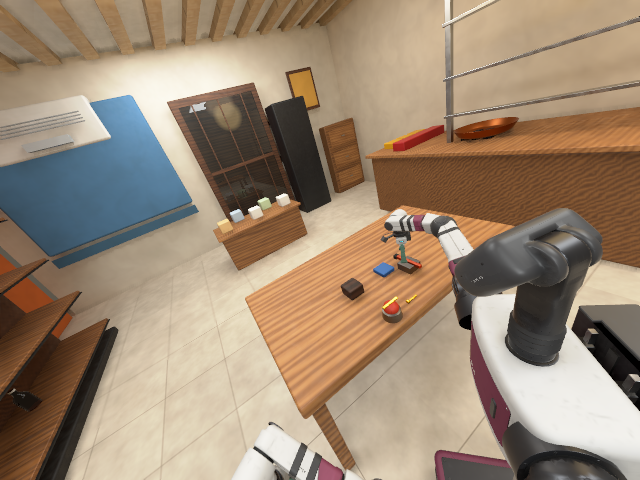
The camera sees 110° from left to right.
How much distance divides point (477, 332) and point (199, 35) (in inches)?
212.11

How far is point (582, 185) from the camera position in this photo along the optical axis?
6.104 feet

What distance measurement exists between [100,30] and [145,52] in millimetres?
651

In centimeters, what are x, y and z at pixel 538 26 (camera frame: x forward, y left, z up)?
(240.8, -233.9, 228.6)

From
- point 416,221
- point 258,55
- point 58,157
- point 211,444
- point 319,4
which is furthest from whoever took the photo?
point 258,55

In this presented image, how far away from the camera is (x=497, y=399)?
0.389 meters

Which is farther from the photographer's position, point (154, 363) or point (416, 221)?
point (154, 363)

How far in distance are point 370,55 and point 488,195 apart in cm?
349.8

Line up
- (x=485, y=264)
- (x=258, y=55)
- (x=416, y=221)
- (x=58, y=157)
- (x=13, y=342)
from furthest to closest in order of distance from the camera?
(x=258, y=55)
(x=58, y=157)
(x=13, y=342)
(x=416, y=221)
(x=485, y=264)

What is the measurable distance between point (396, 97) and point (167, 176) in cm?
435.5

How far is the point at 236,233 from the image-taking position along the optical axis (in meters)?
3.414

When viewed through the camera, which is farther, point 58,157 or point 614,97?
point 58,157

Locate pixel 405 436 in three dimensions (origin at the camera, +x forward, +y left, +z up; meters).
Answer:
(1.337, -0.508, -1.168)

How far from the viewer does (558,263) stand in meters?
0.269

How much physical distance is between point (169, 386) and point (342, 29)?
623.7 cm

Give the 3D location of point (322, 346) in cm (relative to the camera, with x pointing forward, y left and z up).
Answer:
(111.4, -1.2, -52.8)

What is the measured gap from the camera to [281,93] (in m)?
4.617

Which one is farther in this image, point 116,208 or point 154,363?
point 116,208

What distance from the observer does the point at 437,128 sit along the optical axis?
348.0 centimetres

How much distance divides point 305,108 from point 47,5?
3237 millimetres

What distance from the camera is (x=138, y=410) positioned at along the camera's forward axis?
1.981 meters

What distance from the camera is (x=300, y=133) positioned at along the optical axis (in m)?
4.471

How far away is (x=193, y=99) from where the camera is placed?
381.9cm
